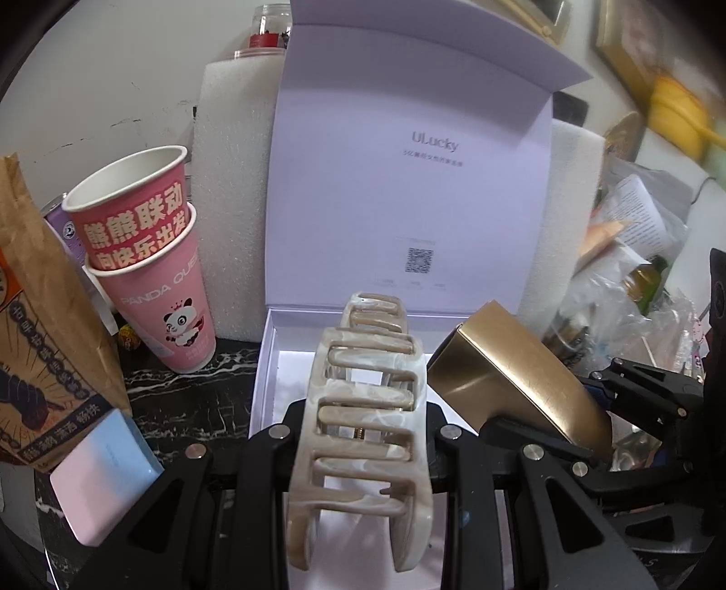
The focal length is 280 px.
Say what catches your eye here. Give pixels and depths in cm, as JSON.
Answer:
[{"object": "open white box", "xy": [268, 363], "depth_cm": 19.9}]

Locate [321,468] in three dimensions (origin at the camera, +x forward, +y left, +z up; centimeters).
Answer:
(6.2, 1.0, -4.1)

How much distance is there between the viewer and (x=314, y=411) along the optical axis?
0.07 meters

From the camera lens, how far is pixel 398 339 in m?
0.09

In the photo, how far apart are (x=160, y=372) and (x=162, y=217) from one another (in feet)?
0.54

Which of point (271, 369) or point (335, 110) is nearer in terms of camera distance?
point (335, 110)

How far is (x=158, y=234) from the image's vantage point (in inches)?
4.77

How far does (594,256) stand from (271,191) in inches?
13.23

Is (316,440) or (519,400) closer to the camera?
(316,440)

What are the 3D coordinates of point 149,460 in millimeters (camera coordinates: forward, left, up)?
(135, 154, -111)

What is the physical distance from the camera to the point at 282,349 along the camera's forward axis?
242mm

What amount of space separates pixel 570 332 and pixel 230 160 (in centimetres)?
35.5

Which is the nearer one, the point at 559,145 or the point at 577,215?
the point at 559,145

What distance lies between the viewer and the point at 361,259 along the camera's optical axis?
0.20 m

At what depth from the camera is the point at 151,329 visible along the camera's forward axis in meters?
0.15

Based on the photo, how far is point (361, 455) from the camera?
0.06 metres

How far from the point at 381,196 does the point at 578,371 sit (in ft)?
1.00

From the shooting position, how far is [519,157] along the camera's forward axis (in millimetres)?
176
